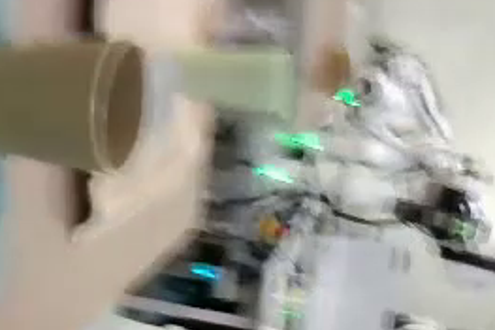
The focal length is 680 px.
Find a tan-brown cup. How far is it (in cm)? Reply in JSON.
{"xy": [61, 102], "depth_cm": 38.2}
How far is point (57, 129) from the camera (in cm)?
39.1
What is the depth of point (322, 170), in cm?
280.3
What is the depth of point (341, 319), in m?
2.79
